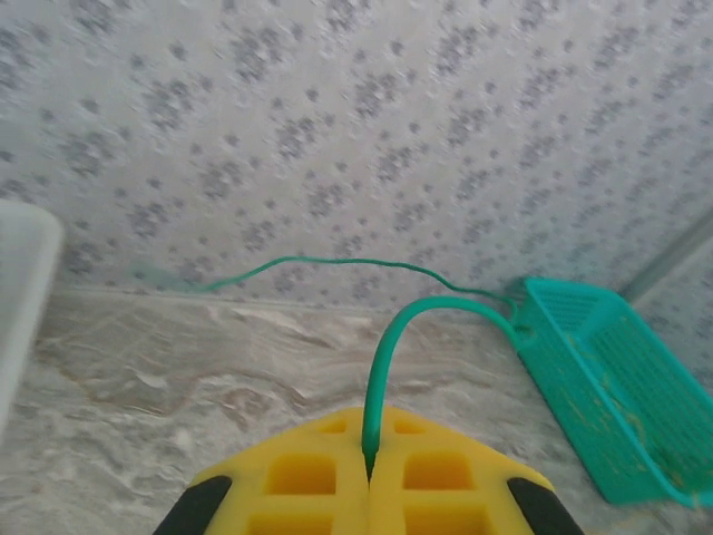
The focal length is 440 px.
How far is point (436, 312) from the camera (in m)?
0.710
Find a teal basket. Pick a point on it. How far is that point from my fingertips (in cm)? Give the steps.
Where the fingertips would meet: pixel (368, 432), depth ≈ 9.3 cm
Teal basket: pixel (632, 411), depth ≈ 72.8 cm
Forward = object depth − fingertip depth = 72.8 − 9.3 = 63.5 cm
Right of the fingertips ≈ 45.4 cm
Down from the fingertips ≈ 20.7 cm
Distance = √(forward² + right² + down²) = √(63.5² + 45.4² + 20.7²) = 80.8 cm
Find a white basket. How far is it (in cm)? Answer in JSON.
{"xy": [30, 233], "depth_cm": 38.1}
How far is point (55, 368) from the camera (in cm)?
40.0
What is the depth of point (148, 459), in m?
0.379
